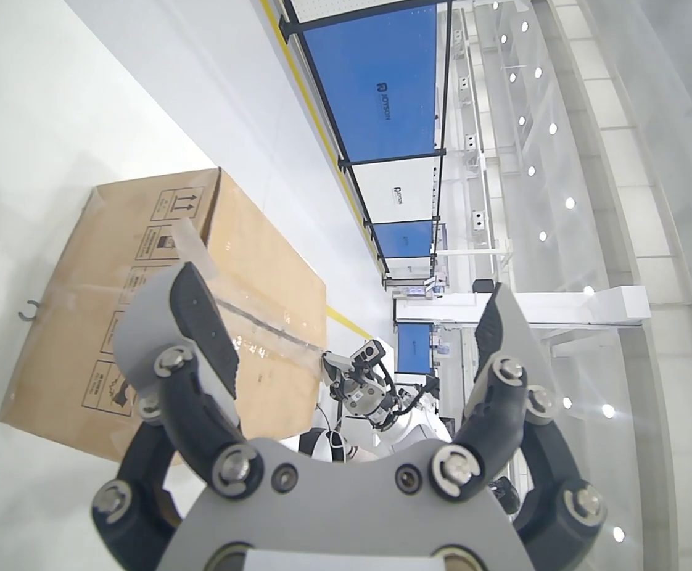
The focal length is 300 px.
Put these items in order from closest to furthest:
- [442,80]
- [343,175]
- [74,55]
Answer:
[74,55]
[442,80]
[343,175]

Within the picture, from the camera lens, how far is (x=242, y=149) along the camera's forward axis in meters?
1.54

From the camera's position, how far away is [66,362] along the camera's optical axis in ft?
0.73

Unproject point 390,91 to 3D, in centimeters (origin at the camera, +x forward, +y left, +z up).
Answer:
(231.6, -36.2, 159.8)

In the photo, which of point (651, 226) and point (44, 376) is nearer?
point (44, 376)

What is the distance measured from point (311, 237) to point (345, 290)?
1141 millimetres

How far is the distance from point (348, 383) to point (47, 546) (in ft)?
1.26

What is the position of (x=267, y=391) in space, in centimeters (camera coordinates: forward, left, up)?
(32.3, 8.5, -11.5)

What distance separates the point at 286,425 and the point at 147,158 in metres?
0.39

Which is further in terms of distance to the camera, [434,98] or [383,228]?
[383,228]

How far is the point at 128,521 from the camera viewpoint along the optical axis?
6.2 cm

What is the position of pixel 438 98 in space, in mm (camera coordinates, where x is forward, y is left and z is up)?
(2351, -770, 1562)

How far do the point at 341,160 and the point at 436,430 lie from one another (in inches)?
122.21

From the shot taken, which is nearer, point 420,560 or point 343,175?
point 420,560

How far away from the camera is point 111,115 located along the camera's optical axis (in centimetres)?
31.2

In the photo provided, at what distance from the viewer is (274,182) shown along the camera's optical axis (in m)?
1.88

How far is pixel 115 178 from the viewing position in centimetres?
32.1

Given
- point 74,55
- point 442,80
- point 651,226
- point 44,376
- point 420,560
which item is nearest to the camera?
point 420,560

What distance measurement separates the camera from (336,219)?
10.383 ft

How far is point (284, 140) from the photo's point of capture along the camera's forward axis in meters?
2.00

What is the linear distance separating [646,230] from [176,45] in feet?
21.08

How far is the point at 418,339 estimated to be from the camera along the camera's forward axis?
6.68m

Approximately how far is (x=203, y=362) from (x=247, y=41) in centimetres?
207.1
